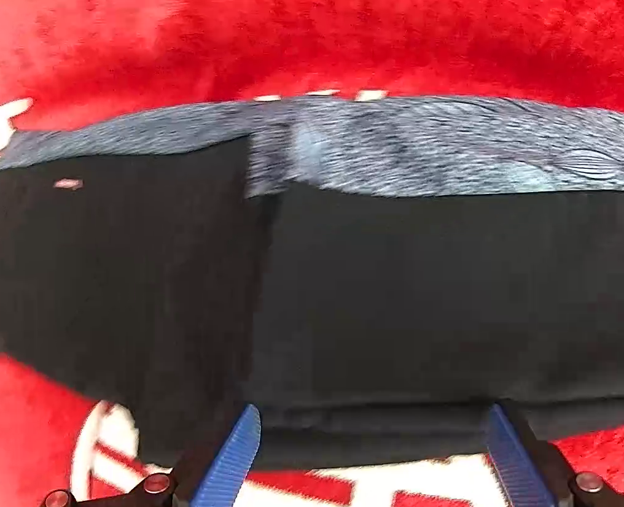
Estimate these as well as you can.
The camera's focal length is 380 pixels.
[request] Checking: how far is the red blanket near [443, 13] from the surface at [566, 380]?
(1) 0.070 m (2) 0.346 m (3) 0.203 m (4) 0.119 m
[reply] (3) 0.203 m
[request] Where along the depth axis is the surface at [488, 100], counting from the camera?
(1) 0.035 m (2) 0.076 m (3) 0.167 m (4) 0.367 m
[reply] (3) 0.167 m
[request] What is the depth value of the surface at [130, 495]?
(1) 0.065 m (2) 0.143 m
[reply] (1) 0.065 m
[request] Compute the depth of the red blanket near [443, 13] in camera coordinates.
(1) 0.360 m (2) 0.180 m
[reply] (2) 0.180 m
